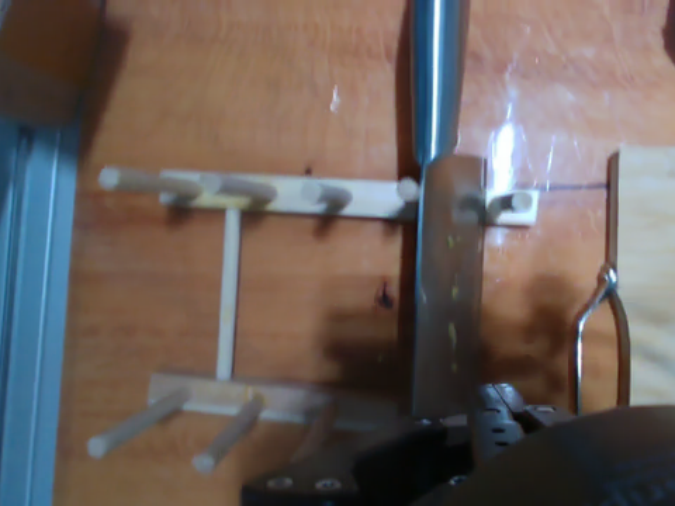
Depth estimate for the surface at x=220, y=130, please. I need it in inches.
15.0 inches.
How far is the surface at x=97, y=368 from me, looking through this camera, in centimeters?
39.5 centimeters.
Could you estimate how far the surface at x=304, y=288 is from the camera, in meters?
0.373 meters.
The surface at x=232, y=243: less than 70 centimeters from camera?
Yes.
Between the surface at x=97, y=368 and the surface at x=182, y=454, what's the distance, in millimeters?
72 millimeters.
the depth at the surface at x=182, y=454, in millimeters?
387 millimeters.
